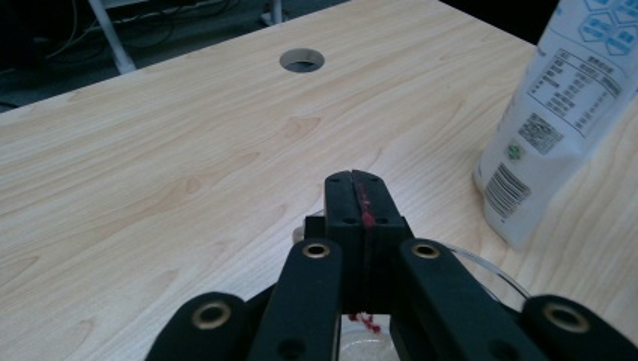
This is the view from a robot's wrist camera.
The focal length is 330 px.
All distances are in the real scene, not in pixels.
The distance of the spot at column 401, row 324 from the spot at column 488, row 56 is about 39.1 cm.
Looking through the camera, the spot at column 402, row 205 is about 24.3 cm away.
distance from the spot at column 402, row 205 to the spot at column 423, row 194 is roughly 2.0 cm
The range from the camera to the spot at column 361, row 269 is 8.2 cm.
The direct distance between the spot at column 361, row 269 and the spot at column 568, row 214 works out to 23.7 cm.
